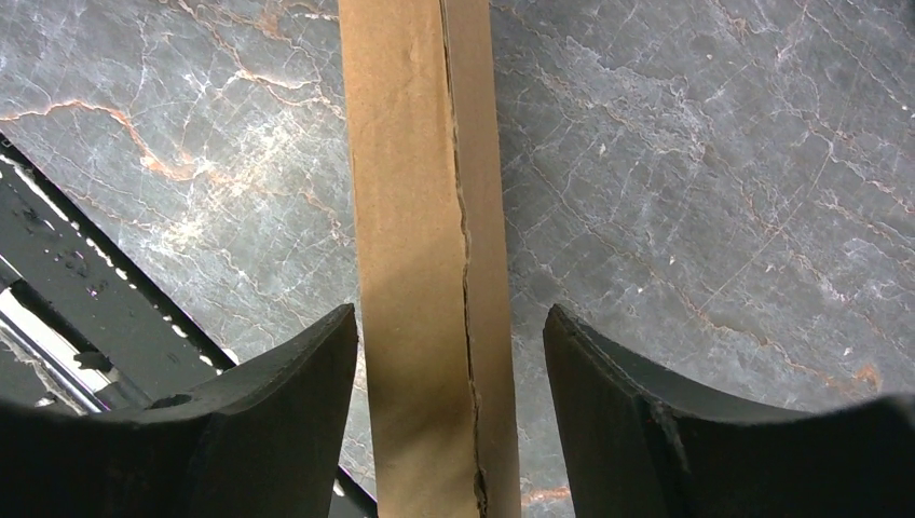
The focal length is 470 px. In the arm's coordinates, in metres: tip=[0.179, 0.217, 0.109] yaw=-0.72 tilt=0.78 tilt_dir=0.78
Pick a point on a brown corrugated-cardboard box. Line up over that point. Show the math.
Brown corrugated-cardboard box: pixel (418, 45)
Where the gripper would land: (450, 312)
Offset right in the image ≈ -0.009 m
Offset up in the image ≈ 0.071 m
Image right, in the arm's axes = (cos(yaw), sin(yaw)) = (cos(-0.72), sin(-0.72)) = (0.752, -0.659)
Image up, in the arm's axes = (-sin(yaw), cos(yaw)) = (0.659, 0.752)
Move = offset right × image right + offset up × image up = -0.009 × (0.752, -0.659) + 0.071 × (0.659, 0.752) = (0.040, 0.059) m
Goal = tip + move = (0.179, 0.217) + (0.040, 0.059) = (0.219, 0.276) m
Distance to move = √(0.040² + 0.059²) = 0.071 m
Lined up to begin with (within 0.02 m)? 0.071 ≥ 0.02, so no
